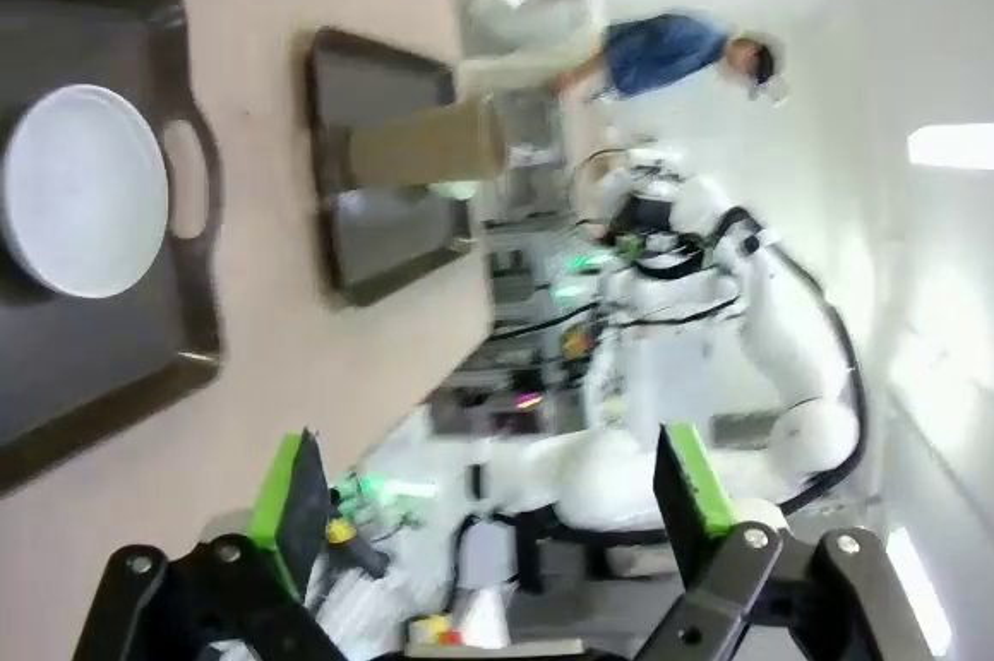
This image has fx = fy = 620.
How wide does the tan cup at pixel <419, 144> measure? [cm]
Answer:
Somewhere near 7.7 centimeters.
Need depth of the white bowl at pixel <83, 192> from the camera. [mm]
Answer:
Looks like 291 millimeters.
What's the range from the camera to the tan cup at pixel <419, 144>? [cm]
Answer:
Its depth is about 59.8 centimeters.
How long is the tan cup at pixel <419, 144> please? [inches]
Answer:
I'd guess 6.7 inches.
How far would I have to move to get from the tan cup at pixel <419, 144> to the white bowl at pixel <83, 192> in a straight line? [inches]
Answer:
Around 13.7 inches, point to point.
